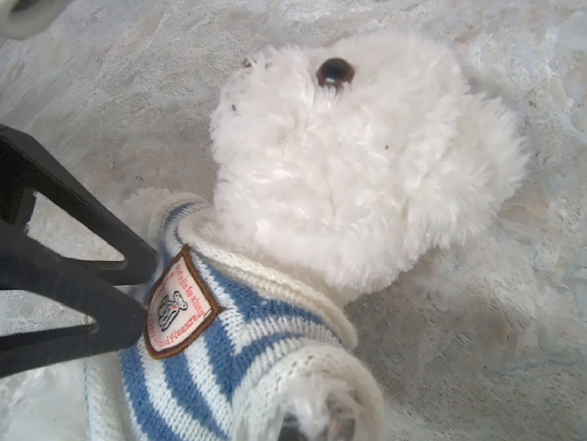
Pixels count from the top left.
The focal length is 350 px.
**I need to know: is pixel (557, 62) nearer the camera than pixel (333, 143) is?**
no

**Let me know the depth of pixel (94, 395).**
0.136 meters

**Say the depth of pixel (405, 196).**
0.143 meters

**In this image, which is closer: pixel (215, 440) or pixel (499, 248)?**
pixel (215, 440)

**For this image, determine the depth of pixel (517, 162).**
0.162 meters

